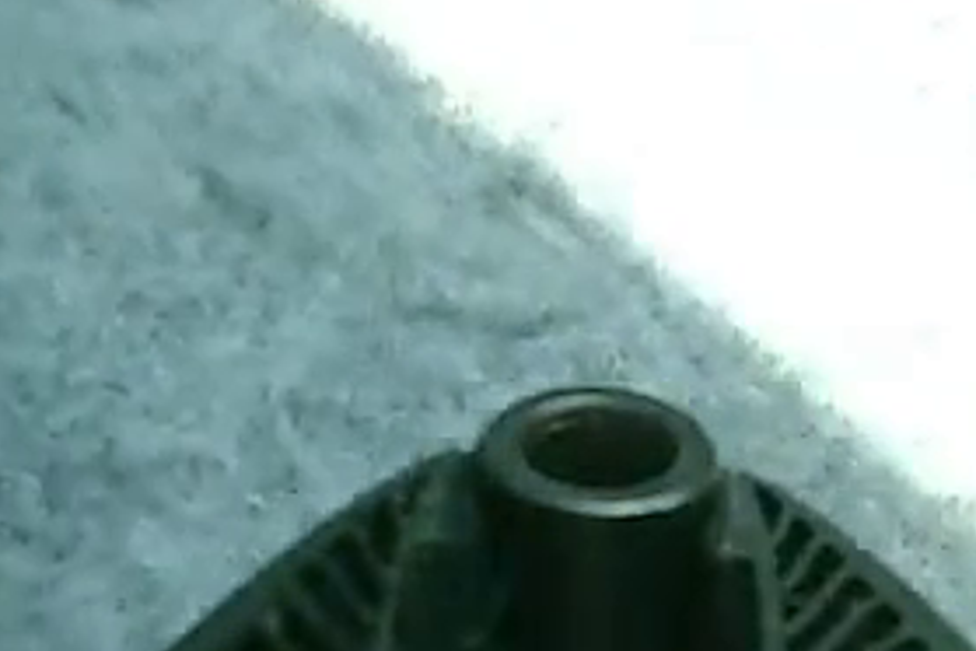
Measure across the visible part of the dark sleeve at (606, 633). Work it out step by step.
Physical size ≈ 1.6 cm
Endpoints: (489, 637), (720, 630)
Apparent size = √((720 - 489)² + (637 - 630)²) = 231 px
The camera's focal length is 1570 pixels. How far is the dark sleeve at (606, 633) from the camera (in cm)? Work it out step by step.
Depth = focal length × physical size / apparent size = 1570 × 1.6 / 231 = 10.9 cm
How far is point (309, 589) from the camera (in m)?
0.103
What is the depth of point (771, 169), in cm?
26.5
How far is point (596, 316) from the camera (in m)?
0.248
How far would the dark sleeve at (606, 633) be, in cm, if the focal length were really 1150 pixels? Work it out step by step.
Depth = focal length × physical size / apparent size = 1150 × 1.6 / 231 = 8.0 cm
